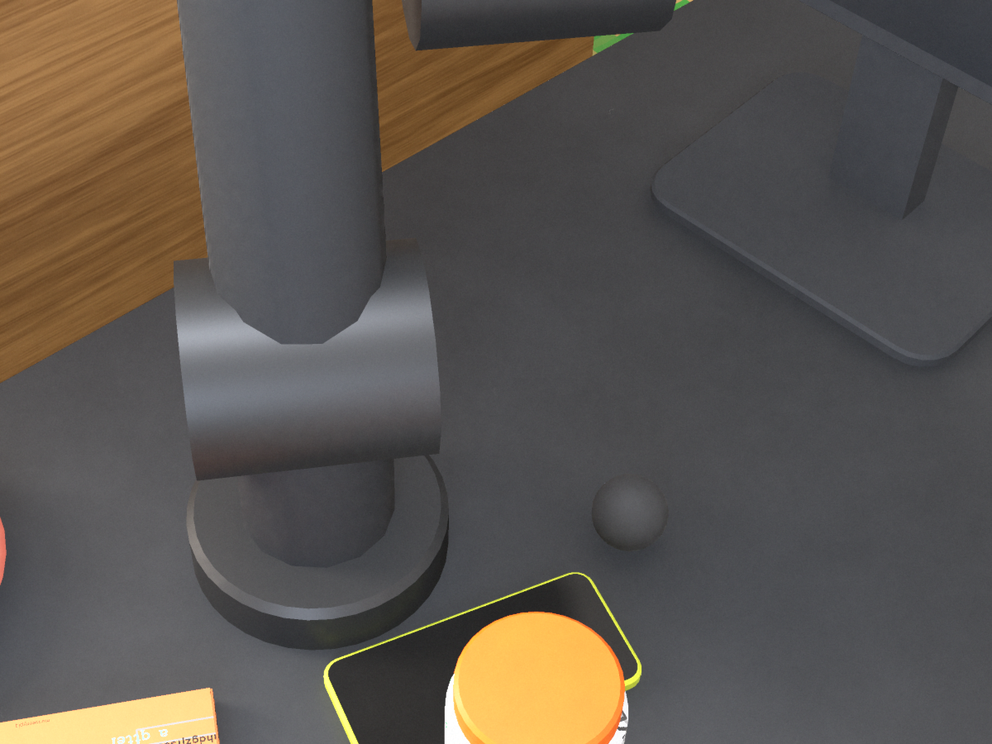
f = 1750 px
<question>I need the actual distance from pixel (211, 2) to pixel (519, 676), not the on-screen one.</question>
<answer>29.2 centimetres</answer>
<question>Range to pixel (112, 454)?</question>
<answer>94.3 centimetres</answer>
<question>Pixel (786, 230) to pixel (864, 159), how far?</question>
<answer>6.4 centimetres</answer>
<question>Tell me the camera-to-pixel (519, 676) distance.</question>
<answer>70.4 centimetres</answer>
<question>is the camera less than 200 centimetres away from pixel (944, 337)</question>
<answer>Yes</answer>
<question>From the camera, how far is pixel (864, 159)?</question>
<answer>106.1 centimetres</answer>
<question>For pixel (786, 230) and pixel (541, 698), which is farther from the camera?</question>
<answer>Pixel (786, 230)</answer>
